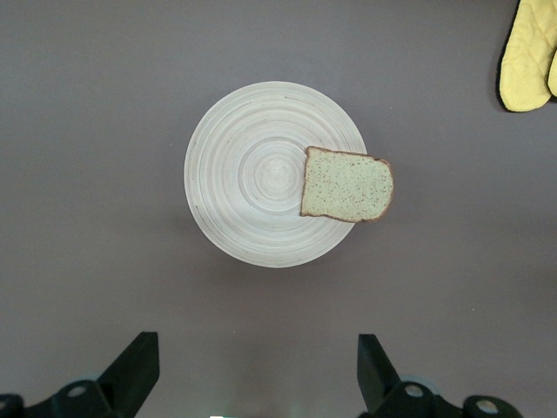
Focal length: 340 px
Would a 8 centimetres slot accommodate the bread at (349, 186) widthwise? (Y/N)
N

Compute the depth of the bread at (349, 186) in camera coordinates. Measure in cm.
about 53.5 centimetres

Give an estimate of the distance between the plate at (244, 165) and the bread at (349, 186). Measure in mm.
about 176 millimetres

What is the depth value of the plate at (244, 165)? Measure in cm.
about 56.5 centimetres

